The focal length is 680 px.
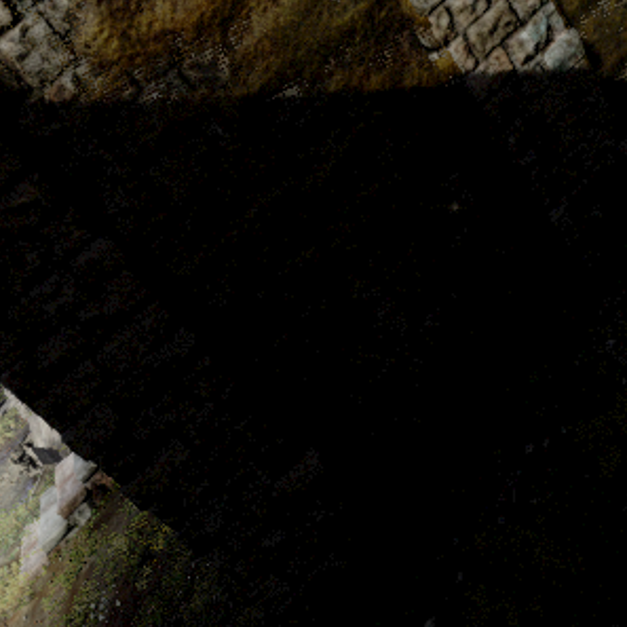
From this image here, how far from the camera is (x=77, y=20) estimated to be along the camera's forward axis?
17.5 ft

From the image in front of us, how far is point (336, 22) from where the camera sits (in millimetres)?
5965

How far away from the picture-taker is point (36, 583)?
47.2ft

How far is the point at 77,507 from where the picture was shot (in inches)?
575

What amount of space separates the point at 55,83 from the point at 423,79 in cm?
325

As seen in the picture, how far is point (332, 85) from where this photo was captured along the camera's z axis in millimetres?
6062

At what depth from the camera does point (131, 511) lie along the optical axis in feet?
43.0

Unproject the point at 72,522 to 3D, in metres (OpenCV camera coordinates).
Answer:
(-4.88, 4.26, 14.65)

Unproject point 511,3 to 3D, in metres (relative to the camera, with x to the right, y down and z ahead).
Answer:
(1.92, -2.99, 6.19)

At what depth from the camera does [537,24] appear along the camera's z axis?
20.7 ft

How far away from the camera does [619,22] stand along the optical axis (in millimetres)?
6985

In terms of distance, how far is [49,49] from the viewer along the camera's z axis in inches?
210

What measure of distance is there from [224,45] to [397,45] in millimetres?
1665

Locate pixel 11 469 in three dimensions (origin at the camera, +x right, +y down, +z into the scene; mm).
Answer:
(-8896, 4589, 21288)
